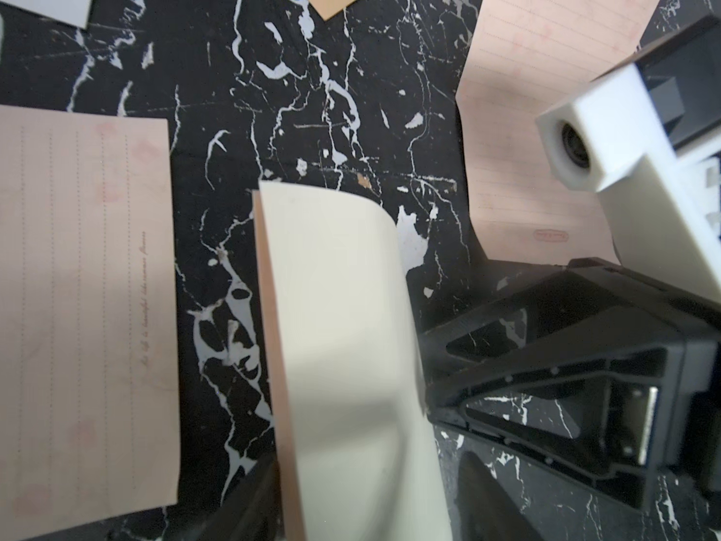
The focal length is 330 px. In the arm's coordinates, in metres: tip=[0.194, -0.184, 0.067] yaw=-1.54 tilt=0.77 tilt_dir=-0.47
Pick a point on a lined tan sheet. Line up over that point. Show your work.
Lined tan sheet: pixel (47, 382)
Spot straight below the gripper: (317, 429)
Error right in the picture ≈ -0.095 m
Error up in the picture ≈ 0.022 m
Picture right, in the arm's axes = (cos(yaw), sin(yaw)) = (cos(-1.54), sin(-1.54)) = (0.031, -1.000)
Picture up, in the arm's axes = (-sin(yaw), cos(yaw)) = (1.000, 0.031)
Move = error right × picture right + error up × picture up = -0.095 × (0.031, -1.000) + 0.022 × (1.000, 0.031) = (0.019, 0.096) m
New position = tip + move = (0.194, -0.184) + (0.019, 0.096) = (0.213, -0.088) m
Distance to move = √(0.019² + 0.096²) = 0.098 m
Lined up before the move (within 0.02 m)? 0.098 ≥ 0.02, so no
